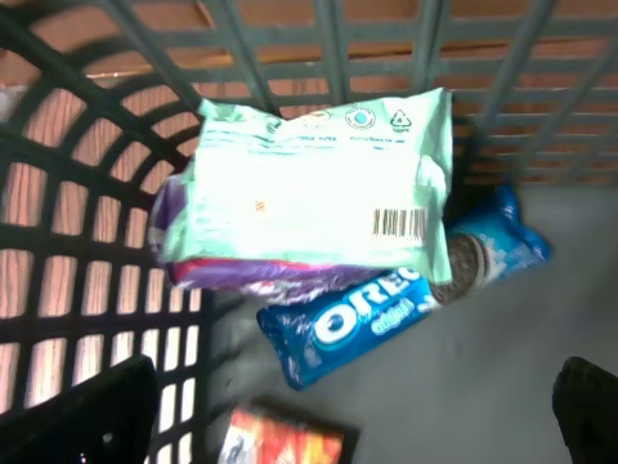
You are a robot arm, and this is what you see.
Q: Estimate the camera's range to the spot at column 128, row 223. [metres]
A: approx. 0.23 m
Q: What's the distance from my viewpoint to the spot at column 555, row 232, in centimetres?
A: approx. 29 cm
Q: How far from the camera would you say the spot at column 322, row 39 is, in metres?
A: approx. 0.16 m
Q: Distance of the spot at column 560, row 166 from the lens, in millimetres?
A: approx. 251 mm
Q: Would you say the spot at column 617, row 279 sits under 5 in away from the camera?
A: no
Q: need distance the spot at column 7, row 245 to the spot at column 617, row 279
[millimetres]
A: approx. 347 mm
